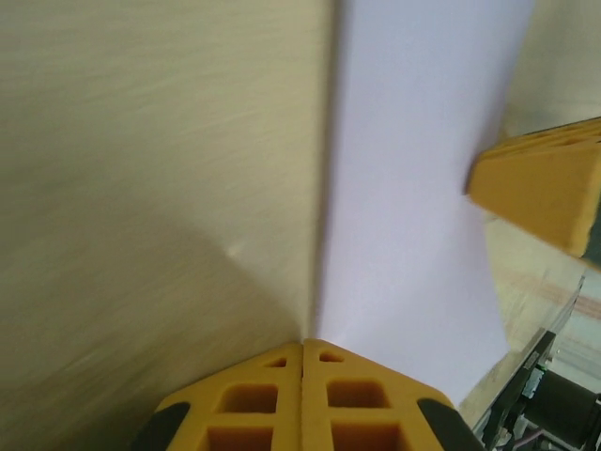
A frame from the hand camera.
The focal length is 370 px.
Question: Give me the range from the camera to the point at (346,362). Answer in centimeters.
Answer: 7.8 cm.

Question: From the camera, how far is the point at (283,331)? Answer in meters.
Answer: 0.088 m.

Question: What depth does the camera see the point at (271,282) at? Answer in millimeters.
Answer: 80 mm.

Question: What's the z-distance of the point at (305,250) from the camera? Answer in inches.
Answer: 3.3 in.

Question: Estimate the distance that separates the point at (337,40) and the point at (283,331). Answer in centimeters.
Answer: 6.5 cm.

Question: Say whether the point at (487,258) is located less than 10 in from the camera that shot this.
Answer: Yes.

